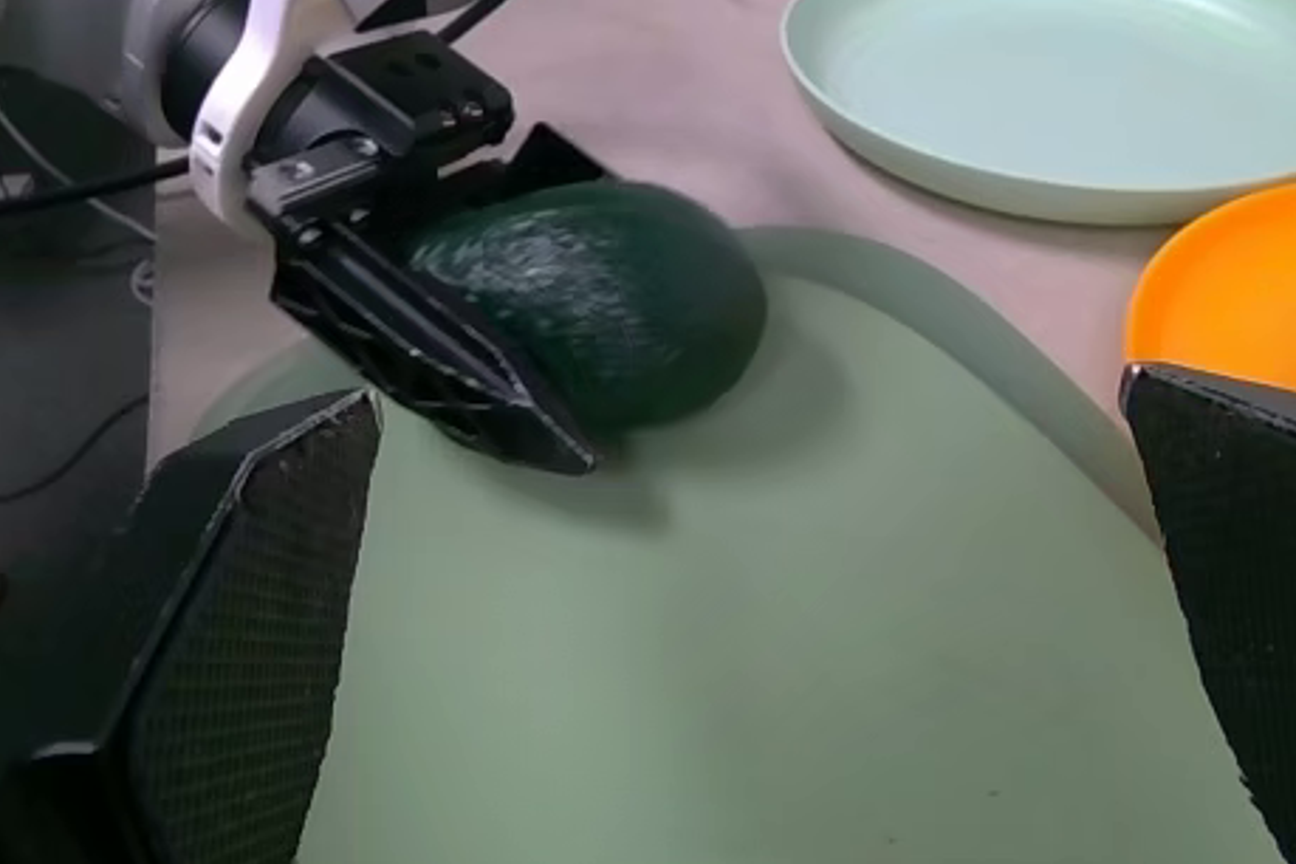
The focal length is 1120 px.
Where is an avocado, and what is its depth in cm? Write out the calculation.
Position in the image: (622, 283)
Opposite edges: (517, 198), (725, 393)
Size in the image = √((725 − 517)² + (393 − 198)²) = 285 px
True size ≈ 6.3 cm
Depth = focal length × true size / size in the image = 1120 × 6.3 / 285 = 24.8 cm
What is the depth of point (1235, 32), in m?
0.391
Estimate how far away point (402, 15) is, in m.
0.235
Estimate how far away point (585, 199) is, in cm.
24.4
